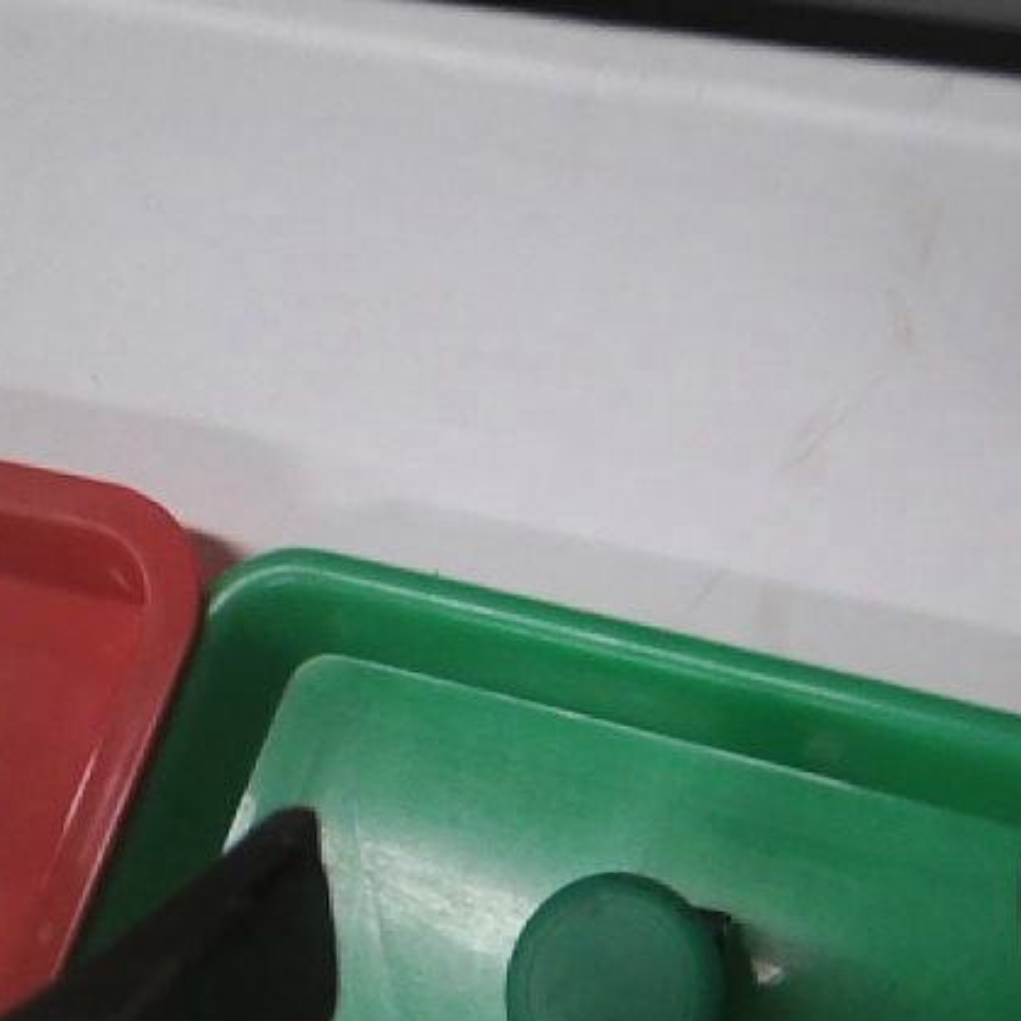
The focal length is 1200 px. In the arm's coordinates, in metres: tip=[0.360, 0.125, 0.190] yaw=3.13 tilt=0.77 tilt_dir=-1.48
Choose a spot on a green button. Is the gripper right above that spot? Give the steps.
Green button: at (615, 980)
Going straight down, the gripper lands at: (775, 998)
Error right in the image ≈ -0.024 m
Error up in the image ≈ -0.001 m
Image right, in the arm's axes = (cos(yaw), sin(yaw)) = (cos(3.13), sin(3.13)) = (-1.000, 0.012)
Image up, in the arm's axes = (-sin(yaw), cos(yaw)) = (-0.012, -1.000)
Move = error right × image right + error up × image up = -0.024 × (-1.000, 0.012) + (-0.001) × (-0.012, -1.000) = (0.024, 0.001) m
Goal = tip + move = (0.360, 0.125) + (0.024, 0.001) = (0.384, 0.126) m
Length of the move = √(0.024² + 0.001²) = 0.024 m
Lined up (within 0.02 m)? 0.024 ≥ 0.02, so no
